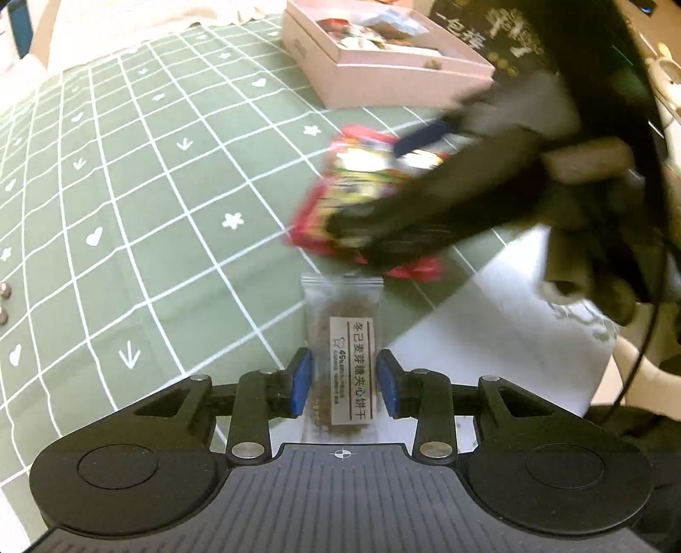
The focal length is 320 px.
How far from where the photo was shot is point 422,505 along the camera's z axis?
0.045m

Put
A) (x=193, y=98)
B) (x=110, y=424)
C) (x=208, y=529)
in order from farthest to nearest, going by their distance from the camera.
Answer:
(x=193, y=98) → (x=110, y=424) → (x=208, y=529)

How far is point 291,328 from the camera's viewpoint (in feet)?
0.583

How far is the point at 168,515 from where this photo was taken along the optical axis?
38 mm

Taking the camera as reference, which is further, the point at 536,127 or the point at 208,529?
the point at 536,127

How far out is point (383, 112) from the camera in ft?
0.943

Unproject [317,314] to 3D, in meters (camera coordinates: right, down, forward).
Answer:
(-0.013, 0.019, 0.178)

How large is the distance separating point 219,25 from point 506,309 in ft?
1.826

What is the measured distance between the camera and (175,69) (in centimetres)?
28.4

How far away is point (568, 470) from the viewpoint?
1.74 inches

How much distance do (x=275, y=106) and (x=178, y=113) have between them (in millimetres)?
96

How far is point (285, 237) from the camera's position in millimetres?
203

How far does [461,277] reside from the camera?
21.2 centimetres

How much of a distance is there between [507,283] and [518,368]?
66 millimetres

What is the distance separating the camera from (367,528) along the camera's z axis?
4.0cm

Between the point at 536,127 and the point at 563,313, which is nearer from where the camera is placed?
the point at 536,127

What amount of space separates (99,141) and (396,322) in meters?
0.312

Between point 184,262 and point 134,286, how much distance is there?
38 mm

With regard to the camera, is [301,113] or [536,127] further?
[301,113]

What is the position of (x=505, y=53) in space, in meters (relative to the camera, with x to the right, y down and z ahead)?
(0.226, -0.314, 0.310)

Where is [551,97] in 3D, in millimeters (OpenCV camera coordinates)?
(66, -57, 71)

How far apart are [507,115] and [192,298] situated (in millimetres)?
181

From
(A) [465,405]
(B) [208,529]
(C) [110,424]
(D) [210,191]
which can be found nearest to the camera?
(B) [208,529]
